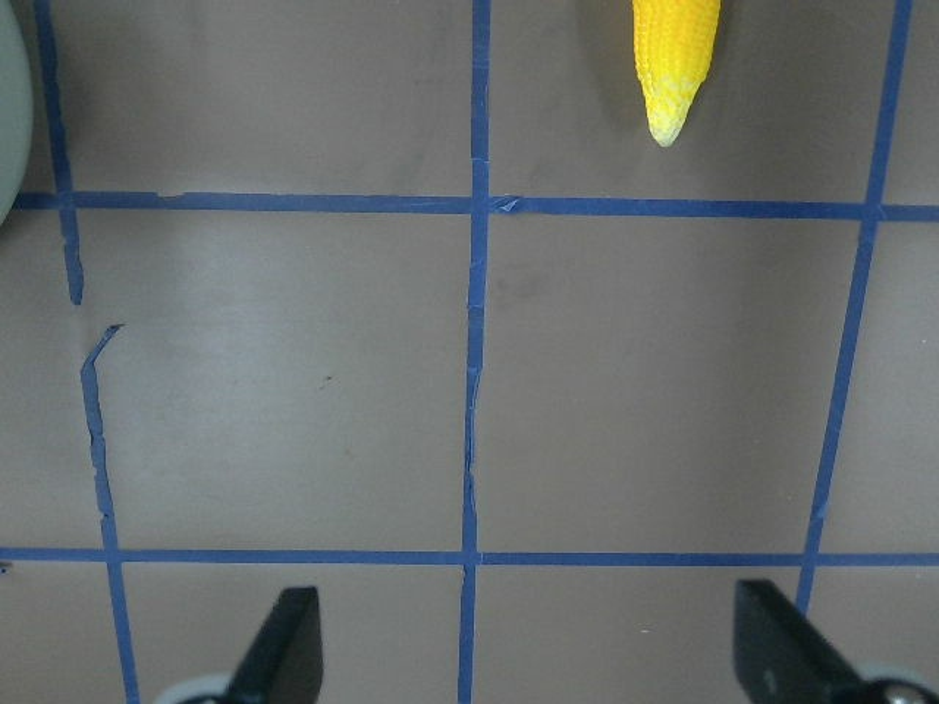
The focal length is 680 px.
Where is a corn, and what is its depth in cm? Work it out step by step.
Position in the image: (672, 37)
Endpoints: (637, 73), (706, 73)
Apparent size = 706 − 637 = 69 px
True size ≈ 3.5 cm
Depth = focal length × true size / apparent size = 680 × 3.5 / 69 = 34.5 cm
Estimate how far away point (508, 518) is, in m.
0.457
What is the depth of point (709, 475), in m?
0.451
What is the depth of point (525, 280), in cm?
41.4
